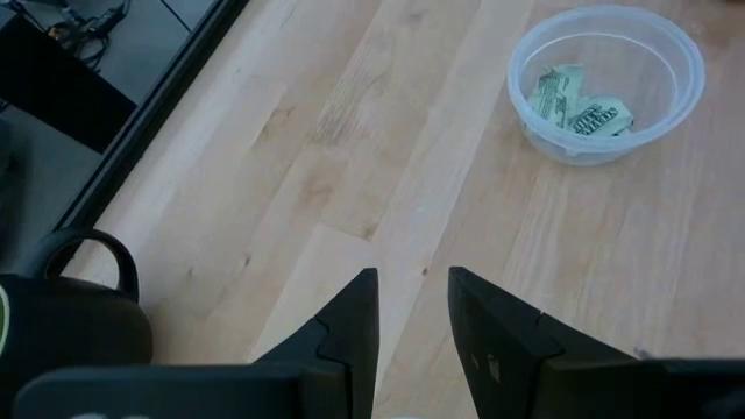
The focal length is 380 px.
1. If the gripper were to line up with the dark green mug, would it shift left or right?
Left
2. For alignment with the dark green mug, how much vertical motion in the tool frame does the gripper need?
Down by 3.1 inches
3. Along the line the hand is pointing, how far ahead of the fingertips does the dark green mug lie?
~3.4 inches
